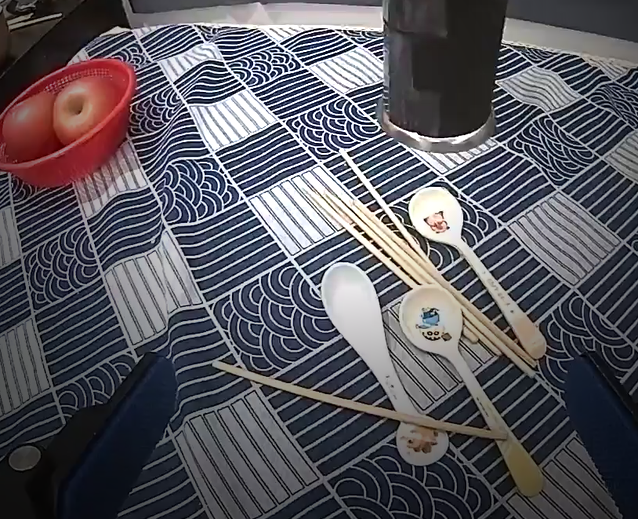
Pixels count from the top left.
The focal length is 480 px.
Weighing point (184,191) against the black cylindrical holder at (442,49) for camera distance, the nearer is the black cylindrical holder at (442,49).
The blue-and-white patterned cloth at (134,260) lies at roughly 14.8 inches from the camera.
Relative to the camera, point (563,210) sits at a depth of 14.4 inches.
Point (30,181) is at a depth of 16.2 inches.
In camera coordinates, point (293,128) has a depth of 17.9 inches.
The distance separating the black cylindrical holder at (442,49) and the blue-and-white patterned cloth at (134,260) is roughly 11.7 inches.
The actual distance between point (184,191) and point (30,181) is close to 6.6 inches.
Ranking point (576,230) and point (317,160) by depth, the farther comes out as point (317,160).
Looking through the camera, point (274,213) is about 15.5 inches away.
